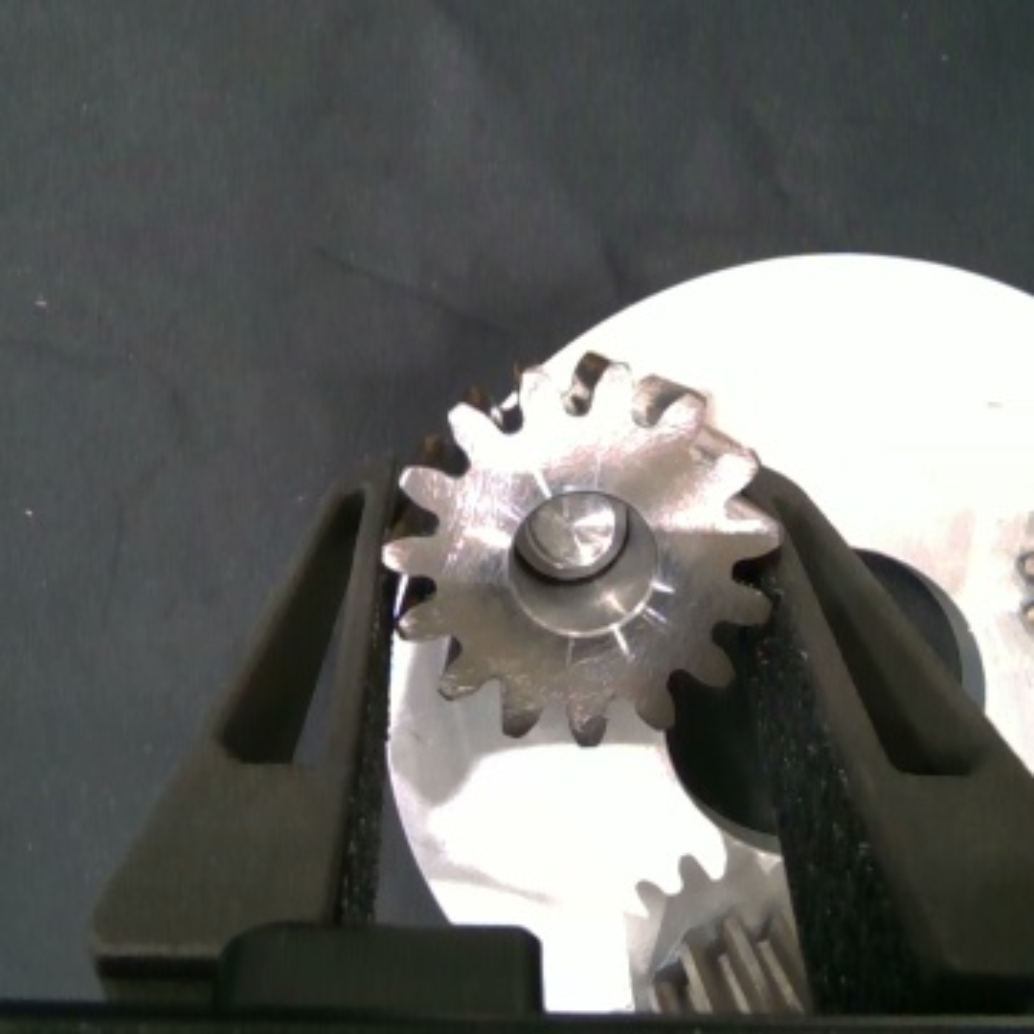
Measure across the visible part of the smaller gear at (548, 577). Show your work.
Physical size ~ 3.9 cm
Edge pixels: (451, 655), (728, 436)
Size in the image = sqrt((728 - 451)**2 + (655 - 436)**2) = 353 px
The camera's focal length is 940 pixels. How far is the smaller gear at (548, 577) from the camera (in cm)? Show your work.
Depth = focal length * physical size / size in the image = 940 * 3.9 / 353 = 10.4 cm
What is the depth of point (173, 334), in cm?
14.7
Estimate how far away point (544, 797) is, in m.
0.147
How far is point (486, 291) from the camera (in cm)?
14.7
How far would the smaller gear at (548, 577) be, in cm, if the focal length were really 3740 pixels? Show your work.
Depth = focal length * physical size / size in the image = 3740 * 3.9 / 353 = 41.3 cm
